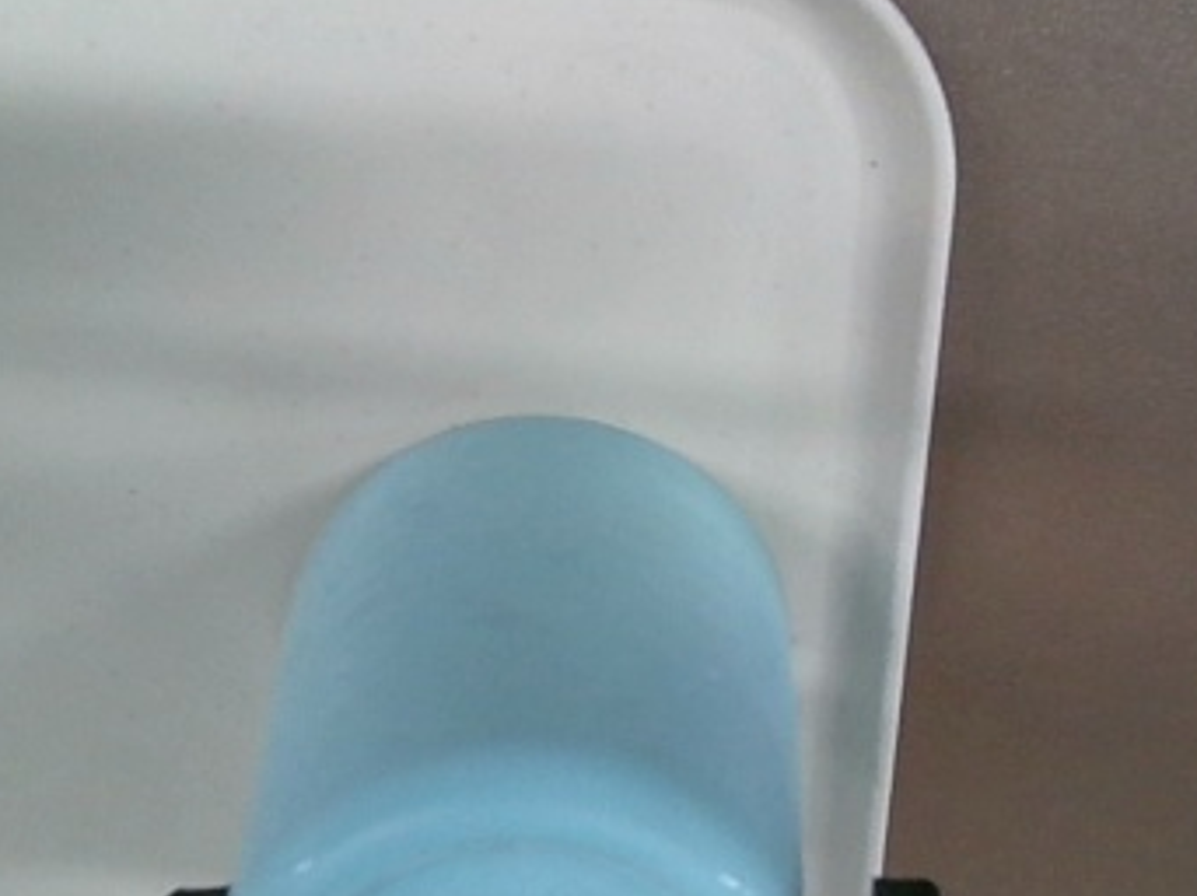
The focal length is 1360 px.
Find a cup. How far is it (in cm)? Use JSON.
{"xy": [533, 757], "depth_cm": 12.4}
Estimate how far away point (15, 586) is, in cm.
19.7
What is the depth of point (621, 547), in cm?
16.7
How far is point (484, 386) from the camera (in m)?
0.193
